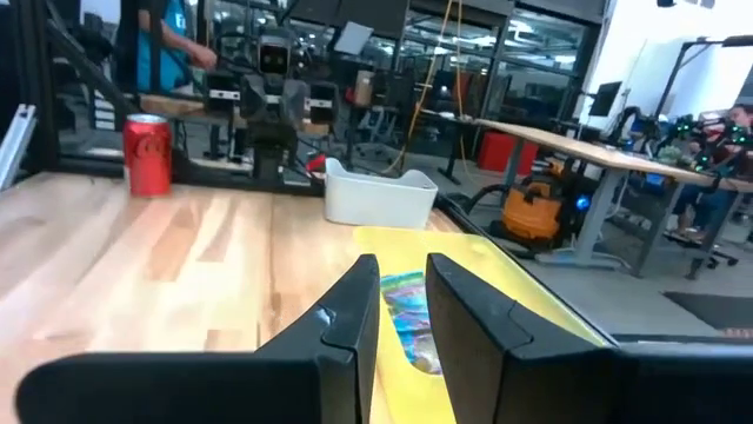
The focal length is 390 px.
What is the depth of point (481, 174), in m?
5.01
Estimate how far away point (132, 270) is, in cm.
41.4
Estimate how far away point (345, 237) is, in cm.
60.1
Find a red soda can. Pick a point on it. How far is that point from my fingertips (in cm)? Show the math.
Where the fingertips would meet: at (412, 275), depth ≈ 10.9 cm
Red soda can: at (147, 136), depth ≈ 56.5 cm
Ahead = object depth - fingertip depth = 56.5 - 10.9 = 45.6 cm
Right of the fingertips ≈ -34.7 cm
Down from the fingertips ≈ -12.8 cm
Distance = √(ahead² + right² + down²) = √(45.6² + (-34.7)² + (-12.8)²) = 58.7 cm
